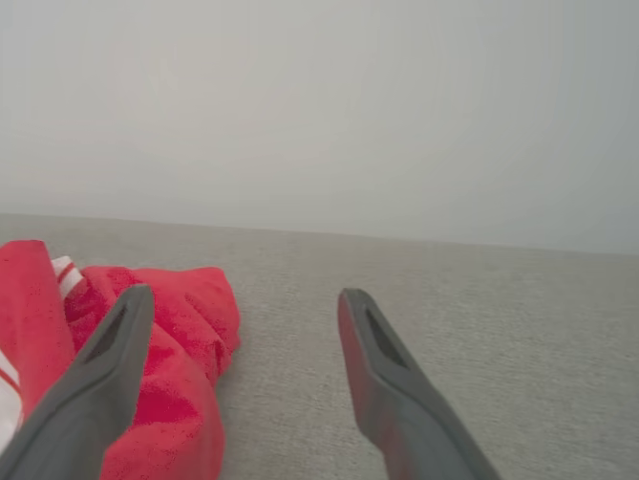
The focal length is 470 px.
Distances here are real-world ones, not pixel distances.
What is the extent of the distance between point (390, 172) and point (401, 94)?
89 millimetres

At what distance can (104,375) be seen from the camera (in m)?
0.079

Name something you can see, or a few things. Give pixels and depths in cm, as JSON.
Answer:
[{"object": "garment", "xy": [182, 447], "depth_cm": 17.6}]

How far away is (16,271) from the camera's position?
0.643ft

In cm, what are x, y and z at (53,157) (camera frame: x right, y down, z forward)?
(-36.4, -11.3, 59.8)

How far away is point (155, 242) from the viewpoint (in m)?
0.421

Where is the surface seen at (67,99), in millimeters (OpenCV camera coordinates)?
(-317, -178, 550)

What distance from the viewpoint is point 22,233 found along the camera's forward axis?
444 mm

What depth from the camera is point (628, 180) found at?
20.80 inches

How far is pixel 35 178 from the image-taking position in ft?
2.034

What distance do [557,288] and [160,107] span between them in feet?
1.443

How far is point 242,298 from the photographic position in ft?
1.108

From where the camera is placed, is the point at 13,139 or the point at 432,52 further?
the point at 13,139

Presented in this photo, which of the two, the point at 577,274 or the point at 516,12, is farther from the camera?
the point at 516,12

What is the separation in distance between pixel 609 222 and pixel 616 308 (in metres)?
0.248

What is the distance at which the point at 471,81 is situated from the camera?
49.5 centimetres

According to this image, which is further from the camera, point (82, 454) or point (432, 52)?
point (432, 52)

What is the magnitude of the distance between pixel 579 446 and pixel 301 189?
39.3 cm
